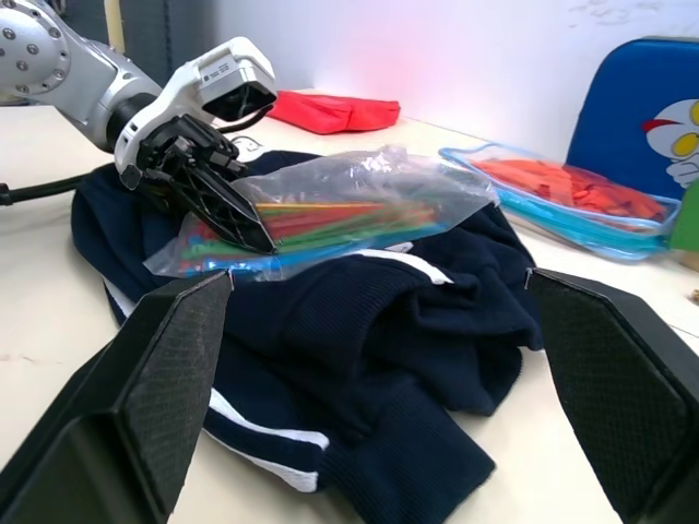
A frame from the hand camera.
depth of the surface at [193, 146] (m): 0.273
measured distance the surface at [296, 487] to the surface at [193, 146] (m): 0.207
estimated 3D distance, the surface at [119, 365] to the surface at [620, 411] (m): 0.076
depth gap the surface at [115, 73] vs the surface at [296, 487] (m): 0.122
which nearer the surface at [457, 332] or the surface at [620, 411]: surface at [620, 411]
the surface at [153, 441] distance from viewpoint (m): 0.062
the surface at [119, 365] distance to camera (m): 0.061
